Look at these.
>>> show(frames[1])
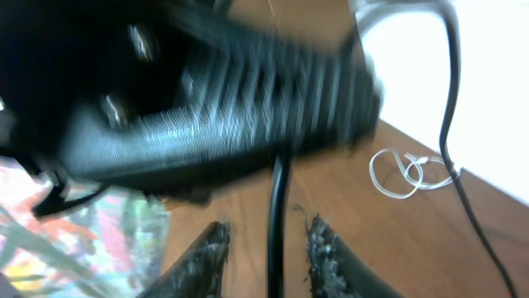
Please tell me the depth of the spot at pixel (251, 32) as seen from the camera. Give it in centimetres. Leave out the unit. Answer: 6.9
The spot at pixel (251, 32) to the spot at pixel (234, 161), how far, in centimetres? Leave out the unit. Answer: 3.4
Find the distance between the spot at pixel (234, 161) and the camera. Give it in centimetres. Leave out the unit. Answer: 6.4
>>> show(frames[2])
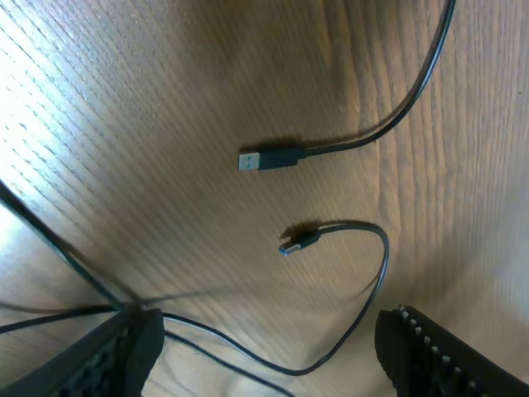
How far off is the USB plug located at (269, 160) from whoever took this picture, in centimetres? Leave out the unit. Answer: 22.9
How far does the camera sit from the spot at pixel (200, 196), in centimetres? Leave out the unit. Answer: 23.2
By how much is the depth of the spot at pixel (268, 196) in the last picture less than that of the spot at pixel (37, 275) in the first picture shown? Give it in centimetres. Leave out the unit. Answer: 75.4
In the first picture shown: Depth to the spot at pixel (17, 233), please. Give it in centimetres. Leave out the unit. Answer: 92.2
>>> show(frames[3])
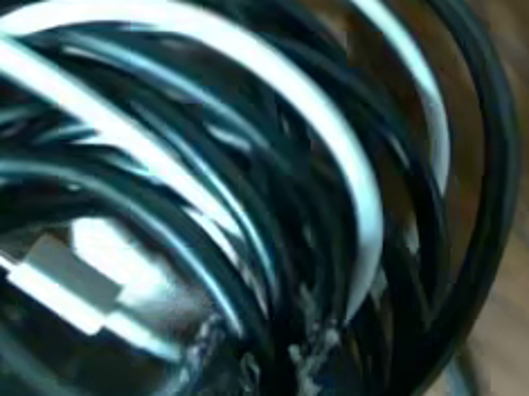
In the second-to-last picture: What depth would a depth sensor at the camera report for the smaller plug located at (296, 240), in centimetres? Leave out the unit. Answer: 28.9
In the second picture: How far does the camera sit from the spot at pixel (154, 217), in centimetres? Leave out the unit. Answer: 22.8
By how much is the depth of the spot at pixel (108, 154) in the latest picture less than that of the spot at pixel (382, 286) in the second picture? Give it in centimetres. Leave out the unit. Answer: 28.2
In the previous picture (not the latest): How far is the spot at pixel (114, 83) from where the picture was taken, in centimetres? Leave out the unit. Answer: 17.5
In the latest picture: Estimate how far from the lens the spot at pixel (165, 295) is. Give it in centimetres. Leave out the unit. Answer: 12.4
